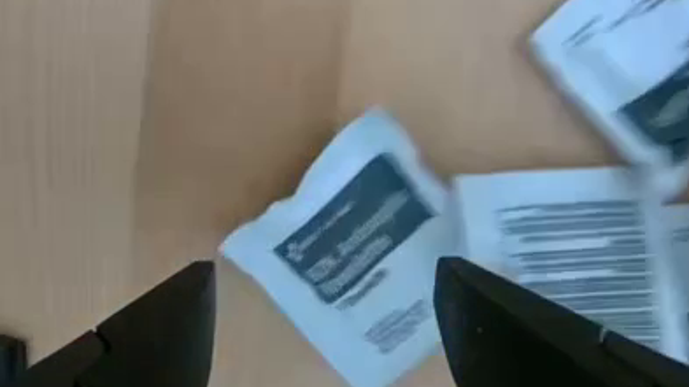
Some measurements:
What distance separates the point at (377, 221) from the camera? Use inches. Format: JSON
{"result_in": 5.3}
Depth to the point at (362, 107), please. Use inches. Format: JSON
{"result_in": 5.2}
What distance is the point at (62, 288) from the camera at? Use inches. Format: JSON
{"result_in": 5.3}
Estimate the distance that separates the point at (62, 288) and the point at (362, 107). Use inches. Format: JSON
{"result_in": 3.4}
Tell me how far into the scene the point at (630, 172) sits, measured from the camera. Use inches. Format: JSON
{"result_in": 5.3}
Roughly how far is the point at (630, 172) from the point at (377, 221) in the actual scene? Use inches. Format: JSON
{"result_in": 2.2}
